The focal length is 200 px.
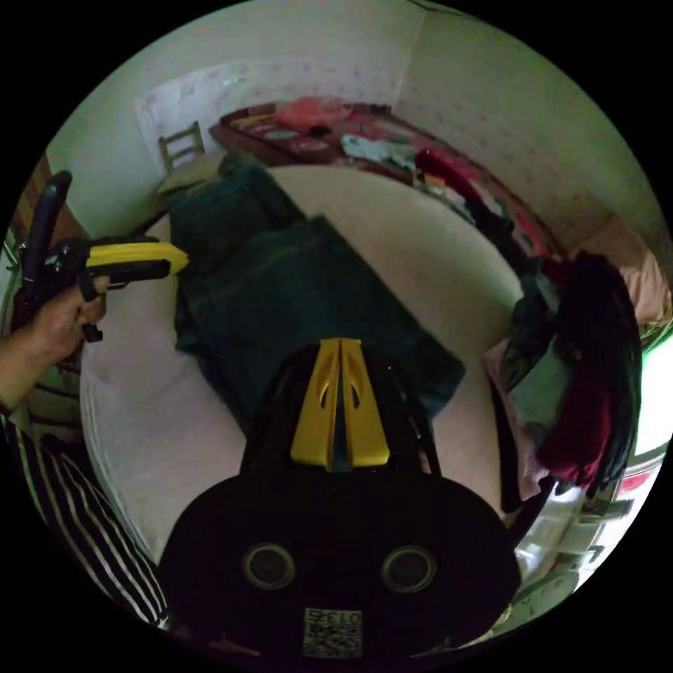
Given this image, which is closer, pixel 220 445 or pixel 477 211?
pixel 220 445

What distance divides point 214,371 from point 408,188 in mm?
696

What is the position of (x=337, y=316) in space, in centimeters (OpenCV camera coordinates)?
(-0.2, -3.5, 27.2)

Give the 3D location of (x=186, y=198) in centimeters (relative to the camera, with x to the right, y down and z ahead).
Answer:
(-33.1, -30.9, 28.0)

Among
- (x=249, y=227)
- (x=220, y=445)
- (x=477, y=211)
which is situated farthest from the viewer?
(x=477, y=211)

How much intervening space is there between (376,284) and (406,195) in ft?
1.32

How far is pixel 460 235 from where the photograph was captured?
443mm

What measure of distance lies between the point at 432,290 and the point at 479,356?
0.16 meters

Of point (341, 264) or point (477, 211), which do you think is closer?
point (341, 264)

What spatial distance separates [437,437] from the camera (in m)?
0.27

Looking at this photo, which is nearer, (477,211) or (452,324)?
(452,324)

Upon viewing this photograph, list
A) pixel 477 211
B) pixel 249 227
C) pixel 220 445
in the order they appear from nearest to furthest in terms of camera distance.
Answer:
pixel 220 445 → pixel 249 227 → pixel 477 211

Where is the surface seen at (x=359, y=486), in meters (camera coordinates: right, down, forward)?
(0.006, 0.041, 0.047)

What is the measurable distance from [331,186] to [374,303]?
1.257 feet

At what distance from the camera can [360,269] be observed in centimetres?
30.6

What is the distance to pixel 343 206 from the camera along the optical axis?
39.7cm

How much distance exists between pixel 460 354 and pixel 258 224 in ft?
1.45

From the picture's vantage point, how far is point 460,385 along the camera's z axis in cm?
30.2

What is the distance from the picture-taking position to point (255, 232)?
30.4 cm

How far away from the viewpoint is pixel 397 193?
0.46 metres

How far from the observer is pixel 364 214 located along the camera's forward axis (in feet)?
1.30

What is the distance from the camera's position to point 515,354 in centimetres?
25.3

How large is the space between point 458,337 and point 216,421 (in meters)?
0.42
